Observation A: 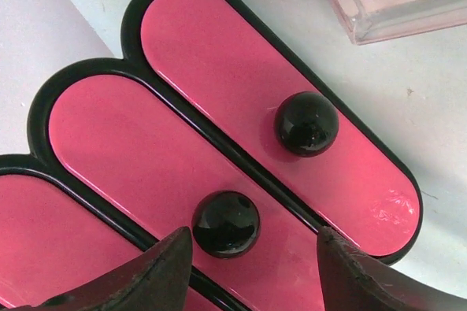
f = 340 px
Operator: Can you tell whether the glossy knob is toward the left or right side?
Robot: right
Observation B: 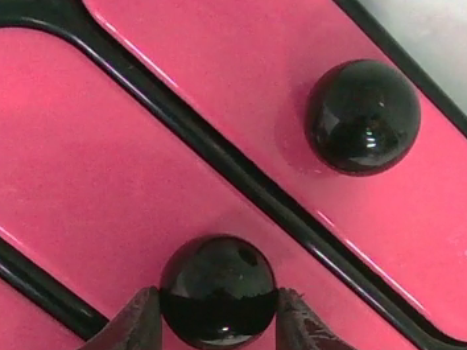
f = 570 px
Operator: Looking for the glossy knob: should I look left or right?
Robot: right
